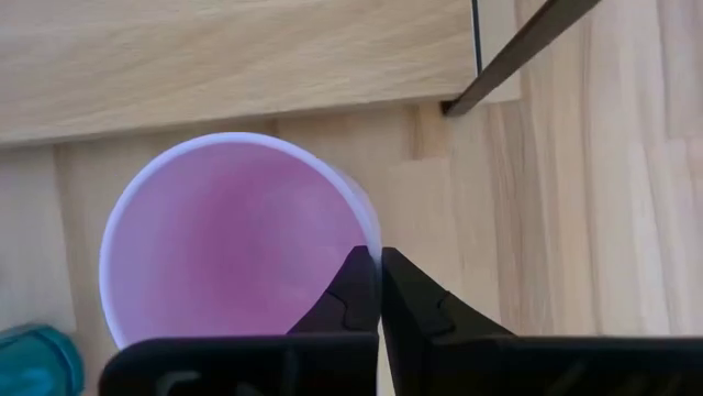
(1) How far does the spot at pixel (x=81, y=199) lie from the point of view of this shot?
Solution: 21.3 centimetres
(2) Would the spot at pixel (x=653, y=179) be more than 40 centimetres from the camera in this shot? (yes/no)
Solution: No
(3) Taking the spot at pixel (x=196, y=343) as the reference, how far behind it is the spot at pixel (x=432, y=224) in depth?
Solution: 16.2 centimetres
